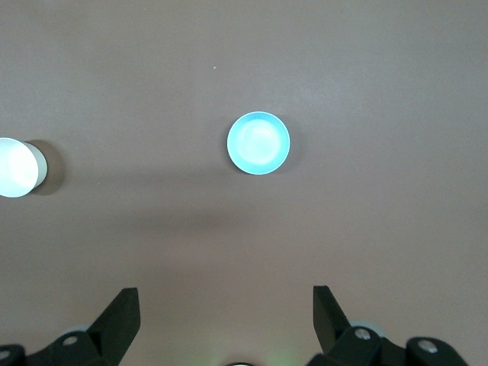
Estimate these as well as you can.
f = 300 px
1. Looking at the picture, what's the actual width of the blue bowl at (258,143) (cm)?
12.4 centimeters
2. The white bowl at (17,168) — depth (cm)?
58.4 centimeters
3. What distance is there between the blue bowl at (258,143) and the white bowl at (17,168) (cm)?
48.6 centimeters
